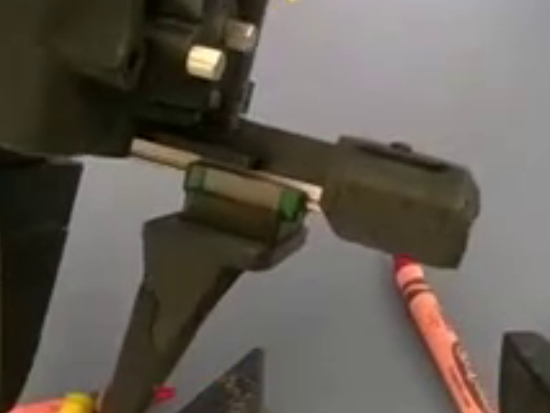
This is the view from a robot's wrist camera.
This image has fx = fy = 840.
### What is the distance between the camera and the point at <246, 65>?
205 millimeters.

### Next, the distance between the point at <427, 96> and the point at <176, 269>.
168 millimeters.

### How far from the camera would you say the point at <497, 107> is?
325 millimeters.

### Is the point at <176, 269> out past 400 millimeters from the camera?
No.

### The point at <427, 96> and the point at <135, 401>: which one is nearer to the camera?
The point at <135, 401>.

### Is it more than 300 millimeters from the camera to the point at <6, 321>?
No.

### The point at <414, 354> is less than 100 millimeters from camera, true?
No.

